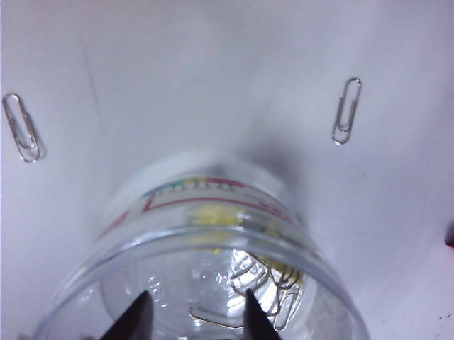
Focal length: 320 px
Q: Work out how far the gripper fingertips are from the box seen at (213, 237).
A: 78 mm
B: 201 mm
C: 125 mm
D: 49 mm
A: D
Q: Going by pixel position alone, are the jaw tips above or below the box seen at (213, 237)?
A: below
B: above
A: A
